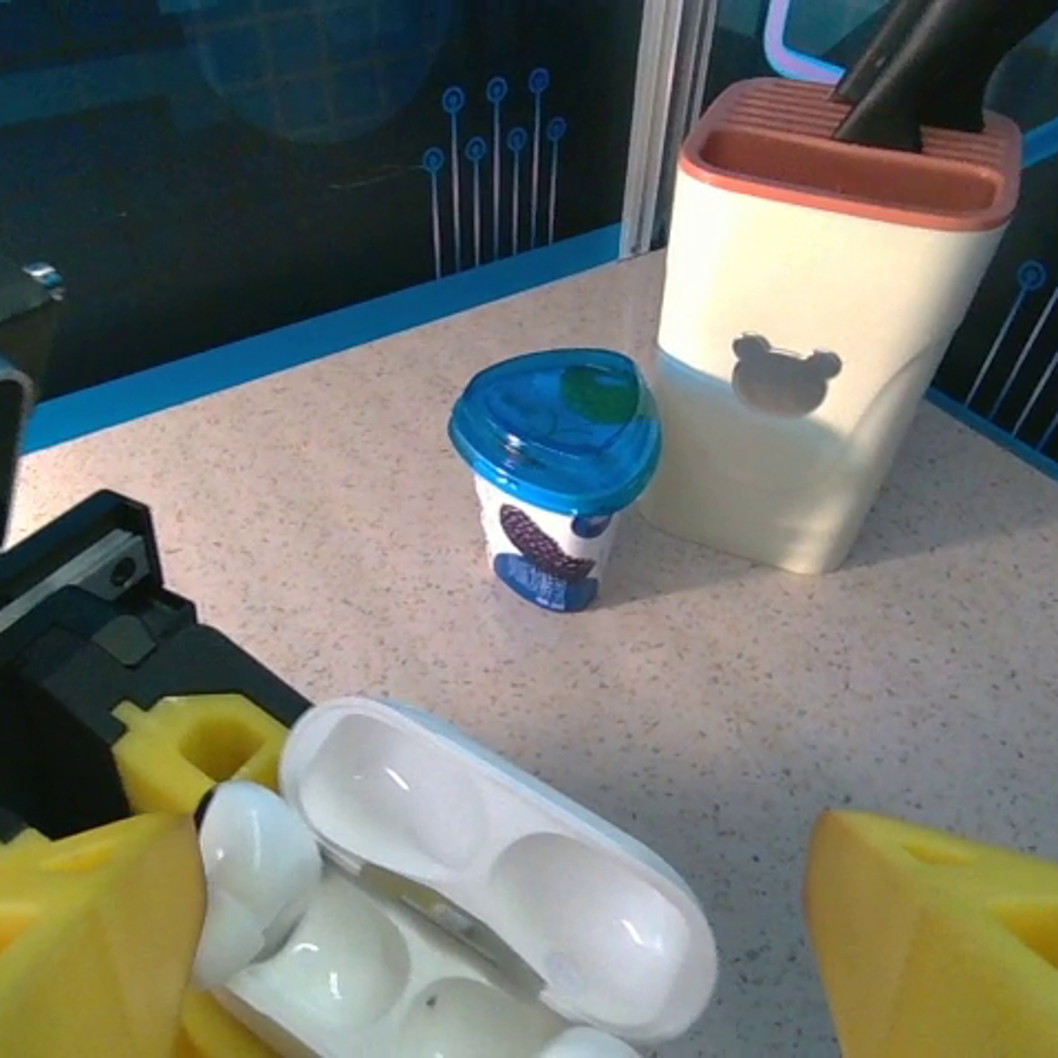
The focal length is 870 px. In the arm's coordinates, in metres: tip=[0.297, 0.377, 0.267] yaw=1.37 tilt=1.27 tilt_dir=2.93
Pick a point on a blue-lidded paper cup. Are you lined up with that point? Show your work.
Blue-lidded paper cup: at (556, 497)
Going straight down, the gripper lands at: (500, 919)
Error right in the image: about 0.028 m
Error up in the image: about 0.237 m
Image right, in the arm's axes = (cos(yaw), sin(yaw)) = (cos(1.37), sin(1.37)) = (0.199, 0.980)
Image up, in the arm's axes = (-sin(yaw), cos(yaw)) = (-0.980, 0.199)
Move = error right * image right + error up * image up = 0.028 * (0.199, 0.980) + 0.237 * (-0.980, 0.199) = (-0.227, 0.075) m
Goal = tip + move = (0.297, 0.377) + (-0.227, 0.075) = (0.070, 0.452) m
Distance to move = sqrt((-0.227)^2 + 0.075^2) = 0.239 m
Lined up (within 0.02 m)? 0.239 >= 0.02, so no
